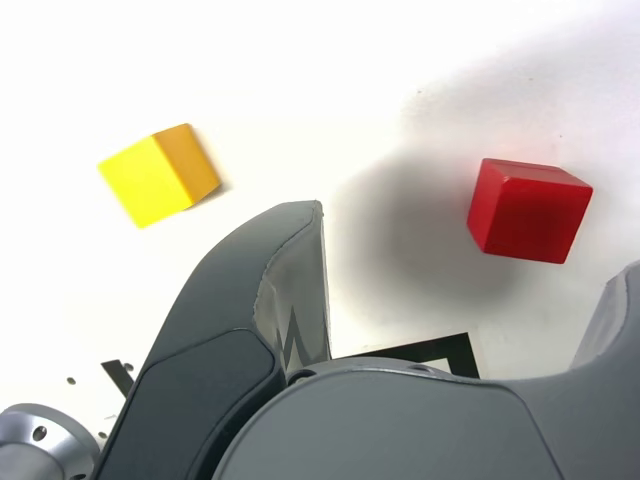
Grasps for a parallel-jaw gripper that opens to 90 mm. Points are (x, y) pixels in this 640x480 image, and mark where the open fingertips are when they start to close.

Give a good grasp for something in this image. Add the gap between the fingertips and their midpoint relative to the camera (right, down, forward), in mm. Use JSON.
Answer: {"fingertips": [[126, 129], [217, 206]], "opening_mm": 68, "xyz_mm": [-85, -42, 230]}

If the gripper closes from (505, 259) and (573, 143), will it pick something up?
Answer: Yes

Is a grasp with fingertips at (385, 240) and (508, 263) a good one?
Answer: No

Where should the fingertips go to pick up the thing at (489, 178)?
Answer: [[437, 209], [597, 191]]

